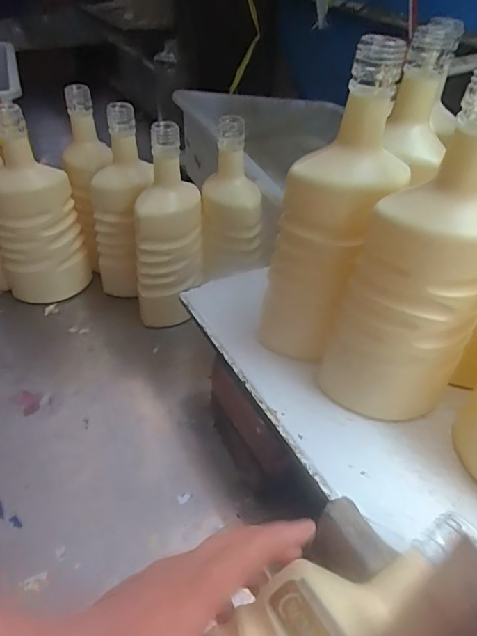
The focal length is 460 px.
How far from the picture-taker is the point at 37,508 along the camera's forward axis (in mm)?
429

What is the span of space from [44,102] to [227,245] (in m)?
0.635

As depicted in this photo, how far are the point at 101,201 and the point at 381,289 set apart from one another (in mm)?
388

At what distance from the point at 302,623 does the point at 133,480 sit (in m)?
0.263

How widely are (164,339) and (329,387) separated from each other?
0.920ft

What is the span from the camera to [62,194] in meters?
0.569

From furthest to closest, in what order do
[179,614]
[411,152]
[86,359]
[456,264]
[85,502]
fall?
[86,359] → [85,502] → [411,152] → [456,264] → [179,614]

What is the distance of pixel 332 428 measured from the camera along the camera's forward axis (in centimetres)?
37.8

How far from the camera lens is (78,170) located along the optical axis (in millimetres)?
581

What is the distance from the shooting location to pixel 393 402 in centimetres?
36.5

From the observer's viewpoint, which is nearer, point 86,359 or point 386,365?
point 386,365

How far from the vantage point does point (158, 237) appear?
54.3 cm

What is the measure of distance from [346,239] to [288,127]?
2.132 feet

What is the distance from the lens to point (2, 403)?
1.686 feet

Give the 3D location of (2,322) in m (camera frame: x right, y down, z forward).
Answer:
(-0.309, 0.006, 0.606)

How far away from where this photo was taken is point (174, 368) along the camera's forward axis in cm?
57.9

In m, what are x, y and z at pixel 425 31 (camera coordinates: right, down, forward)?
(0.147, -0.225, 0.363)

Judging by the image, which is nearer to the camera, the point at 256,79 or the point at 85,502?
the point at 85,502

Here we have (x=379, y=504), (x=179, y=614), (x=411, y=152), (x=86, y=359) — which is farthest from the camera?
(x=86, y=359)

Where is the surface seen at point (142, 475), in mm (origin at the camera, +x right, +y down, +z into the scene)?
(-96, 158, 463)

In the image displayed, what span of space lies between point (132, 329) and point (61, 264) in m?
0.128

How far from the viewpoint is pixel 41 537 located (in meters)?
0.412

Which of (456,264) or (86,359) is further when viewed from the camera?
(86,359)
